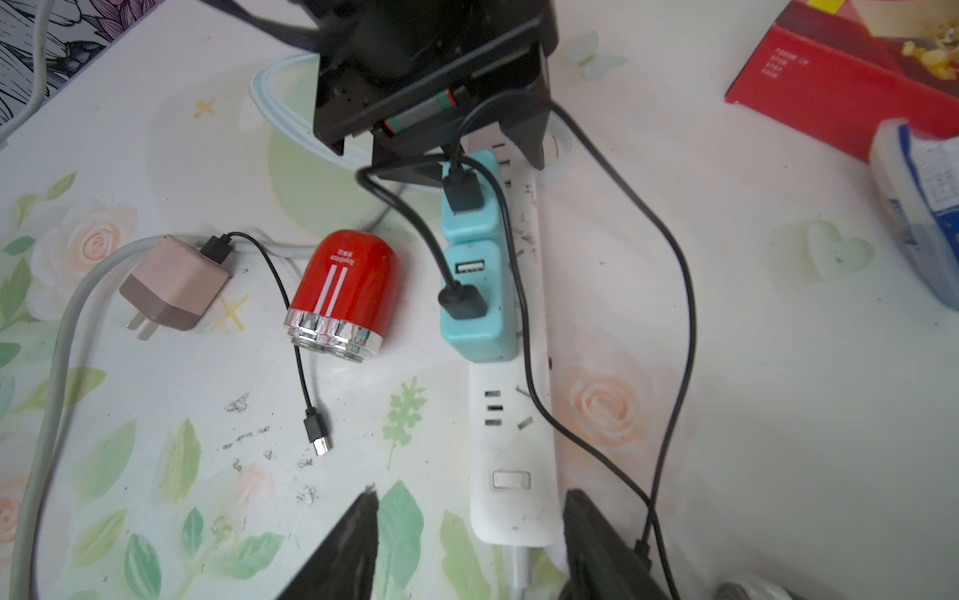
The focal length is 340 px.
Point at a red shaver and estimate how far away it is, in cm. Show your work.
Position in the image: (343, 291)
Endpoints: (328, 353), (364, 233)
Span in the image = √((364 − 328)² + (353 − 233)²) = 125 px
Actual span ≈ 6.8 cm
Depth = focal length × actual span ÷ span in the image = 340 × 6.8 ÷ 125 = 18.5 cm
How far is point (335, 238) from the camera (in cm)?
19.9
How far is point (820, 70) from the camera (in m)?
0.18
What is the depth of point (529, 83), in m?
0.12
